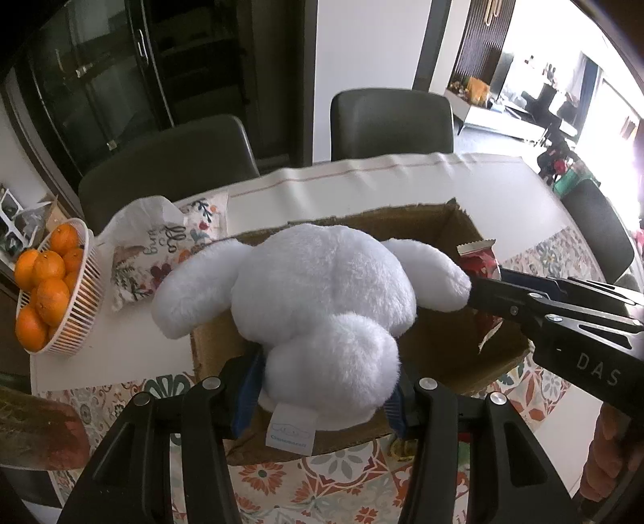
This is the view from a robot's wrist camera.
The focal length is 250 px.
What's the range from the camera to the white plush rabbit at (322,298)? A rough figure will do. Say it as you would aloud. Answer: Eighty-four millimetres
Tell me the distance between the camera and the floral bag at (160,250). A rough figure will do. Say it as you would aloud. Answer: Two hundred sixty-nine millimetres
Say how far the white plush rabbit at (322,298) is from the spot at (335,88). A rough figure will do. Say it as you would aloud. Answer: One thousand three hundred twenty millimetres
